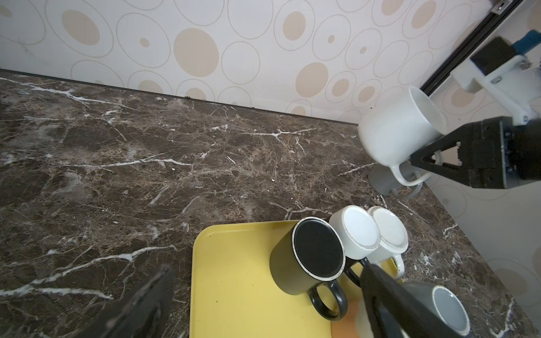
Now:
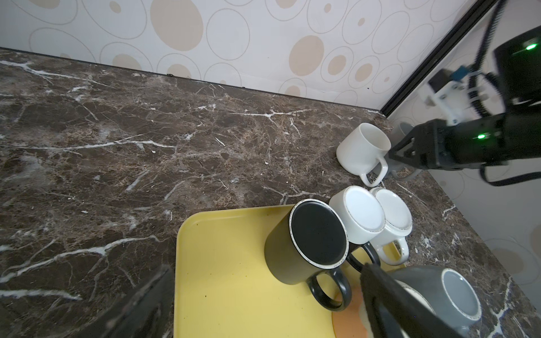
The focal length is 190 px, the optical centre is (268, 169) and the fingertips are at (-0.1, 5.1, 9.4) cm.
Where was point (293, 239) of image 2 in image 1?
[295, 253]
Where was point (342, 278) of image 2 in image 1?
[338, 290]
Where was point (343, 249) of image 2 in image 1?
[340, 264]
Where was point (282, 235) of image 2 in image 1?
[285, 249]
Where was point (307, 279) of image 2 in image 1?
[308, 290]
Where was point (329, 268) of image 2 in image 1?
[327, 280]
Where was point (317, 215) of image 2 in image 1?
[317, 231]
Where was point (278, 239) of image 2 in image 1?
[282, 252]
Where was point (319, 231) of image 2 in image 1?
[319, 246]
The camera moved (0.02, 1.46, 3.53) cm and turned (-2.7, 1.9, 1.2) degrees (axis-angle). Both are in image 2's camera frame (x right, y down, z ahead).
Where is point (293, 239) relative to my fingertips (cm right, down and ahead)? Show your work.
In image 1: (295, 253)
Lens distortion: small
Without the rotation = (295, 253) rotated by (2.7, -1.9, -1.2) degrees = (290, 242)
Parallax in x = 290 - 293 = -3 px, too small to triangulate
Depth by eye ~ 20.9 cm
Right of the camera ~ 2.8 cm
Down from the camera ~ 7.2 cm
From the fingertips = (right, down, depth) - fingertips = (2.8, 7.2, 20.9) - (-0.1, 5.1, 9.4) = (2.9, 2.1, 11.5) cm
Would closing now pinch that exact spot? no
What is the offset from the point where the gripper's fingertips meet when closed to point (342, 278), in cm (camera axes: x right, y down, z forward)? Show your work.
In image 1: (338, 290)
Lens distortion: small, but non-square pixels can throw off triangulation
Depth by eye ~ 21.7 cm
Right of the camera ~ 8.5 cm
Down from the camera ~ 11.7 cm
From the fingertips = (right, down, depth) - fingertips = (8.5, 11.7, 21.7) - (-0.1, 5.1, 9.4) = (8.6, 6.6, 12.3) cm
Would closing now pinch that exact spot? no
